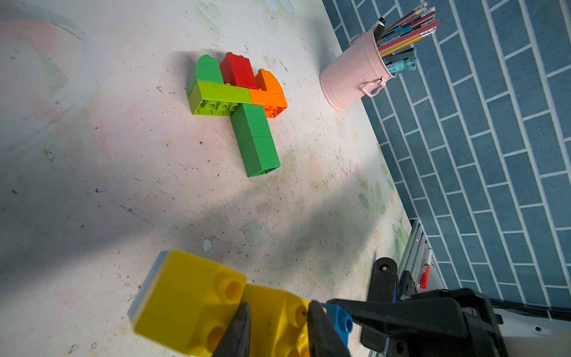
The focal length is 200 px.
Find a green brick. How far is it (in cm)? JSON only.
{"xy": [260, 159], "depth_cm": 23.8}
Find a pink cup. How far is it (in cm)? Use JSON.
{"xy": [357, 73], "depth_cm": 37.6}
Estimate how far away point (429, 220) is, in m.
0.63
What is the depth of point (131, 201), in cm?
17.5
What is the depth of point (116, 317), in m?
0.15
